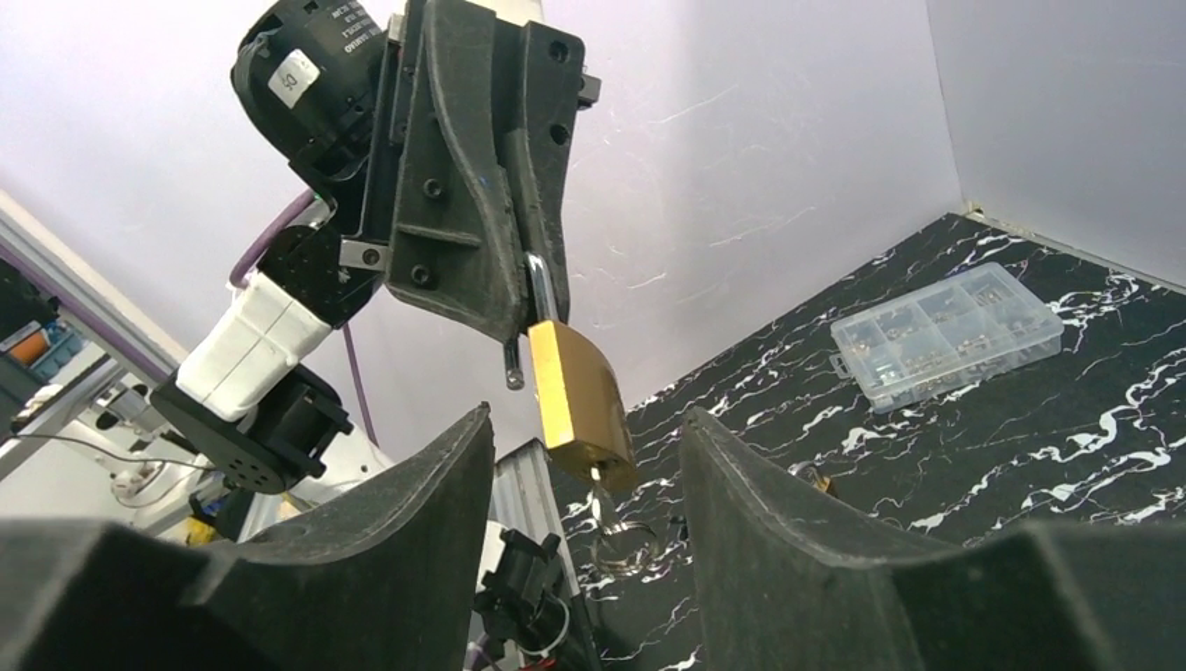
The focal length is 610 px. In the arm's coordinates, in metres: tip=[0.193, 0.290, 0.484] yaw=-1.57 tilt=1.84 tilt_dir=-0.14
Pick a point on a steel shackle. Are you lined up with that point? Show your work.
Steel shackle: pixel (544, 291)
Where the gripper would land if lowered vertically: below the image
Gap right in the image ~ 0.005 m
Gap up in the image ~ 0.026 m
Image right, in the arm's axes = (cos(yaw), sin(yaw)) = (cos(-1.57), sin(-1.57)) = (0.001, -1.000)
Image up, in the arm's axes = (-sin(yaw), cos(yaw)) = (1.000, 0.001)
Move = gap right * image right + gap up * image up = 0.005 * (0.001, -1.000) + 0.026 * (1.000, 0.001) = (0.026, -0.005) m
Goal = tip + move = (0.193, 0.290) + (0.026, -0.005) = (0.219, 0.285) m
Length of the move = sqrt(0.026**2 + (-0.005)**2) = 0.026 m
Lined up (within 0.02 m)? 0.026 >= 0.02, so no
